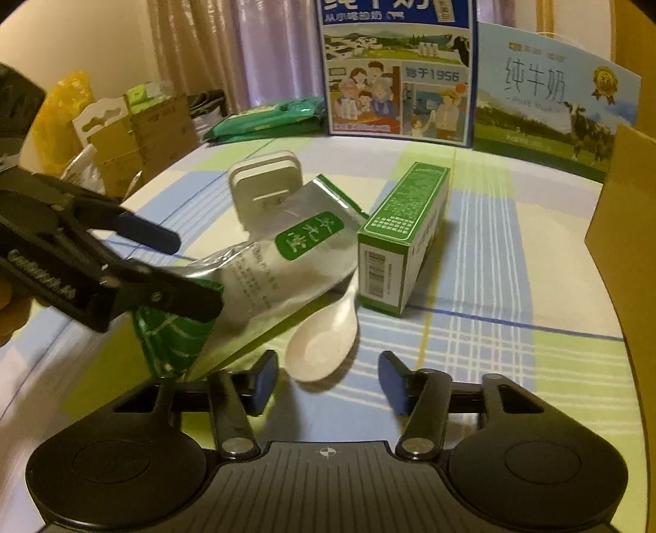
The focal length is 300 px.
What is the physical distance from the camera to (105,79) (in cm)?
104.9

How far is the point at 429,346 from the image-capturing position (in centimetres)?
17.2

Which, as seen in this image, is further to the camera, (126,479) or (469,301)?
(469,301)

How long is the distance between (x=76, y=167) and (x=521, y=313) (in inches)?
45.95

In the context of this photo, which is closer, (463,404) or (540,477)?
(540,477)

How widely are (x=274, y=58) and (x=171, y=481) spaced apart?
1566 millimetres

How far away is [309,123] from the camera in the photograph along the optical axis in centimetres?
44.5

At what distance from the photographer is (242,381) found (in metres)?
0.095

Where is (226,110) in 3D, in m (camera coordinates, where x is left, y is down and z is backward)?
(0.502, -0.865, -1.306)

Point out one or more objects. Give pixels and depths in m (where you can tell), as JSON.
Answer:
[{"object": "open cardboard box", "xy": [623, 230]}, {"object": "white charger plug", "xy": [267, 185], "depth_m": 0.237}, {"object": "white plastic spoon", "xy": [324, 345], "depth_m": 0.178}, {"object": "green carton", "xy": [402, 230], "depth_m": 0.160}, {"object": "crumpled silver-green foil pouch", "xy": [287, 263], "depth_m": 0.183}]

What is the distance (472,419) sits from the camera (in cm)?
12.4

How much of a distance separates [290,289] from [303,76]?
1.380 metres

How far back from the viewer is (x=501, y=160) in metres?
0.357

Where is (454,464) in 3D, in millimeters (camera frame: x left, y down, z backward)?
(-25, 35, -48)

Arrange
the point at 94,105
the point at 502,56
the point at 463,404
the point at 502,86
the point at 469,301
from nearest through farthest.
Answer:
the point at 463,404 → the point at 469,301 → the point at 502,56 → the point at 502,86 → the point at 94,105

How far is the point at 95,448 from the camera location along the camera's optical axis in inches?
1.69

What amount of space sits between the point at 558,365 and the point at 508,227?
0.146 meters

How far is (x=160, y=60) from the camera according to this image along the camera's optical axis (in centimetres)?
121.1
